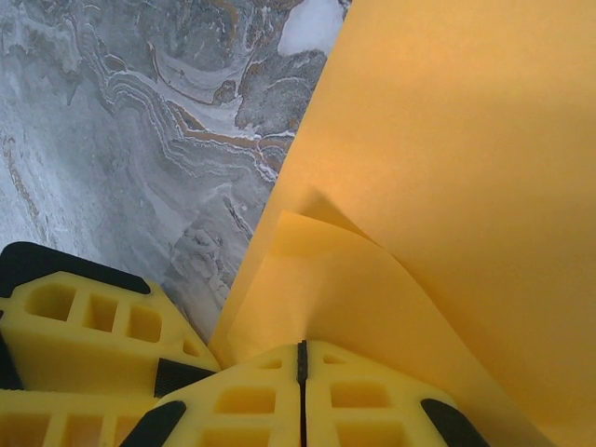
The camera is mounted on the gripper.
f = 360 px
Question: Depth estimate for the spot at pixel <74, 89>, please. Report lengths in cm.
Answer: 16.4 centimeters

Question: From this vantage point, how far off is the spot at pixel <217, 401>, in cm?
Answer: 6.6 centimeters

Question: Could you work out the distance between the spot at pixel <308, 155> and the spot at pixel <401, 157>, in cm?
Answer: 2.4 centimeters

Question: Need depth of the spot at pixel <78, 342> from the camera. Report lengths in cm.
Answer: 9.0 centimeters

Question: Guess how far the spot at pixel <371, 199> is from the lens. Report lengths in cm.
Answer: 8.3 centimeters

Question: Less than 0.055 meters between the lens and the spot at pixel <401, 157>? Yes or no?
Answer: no

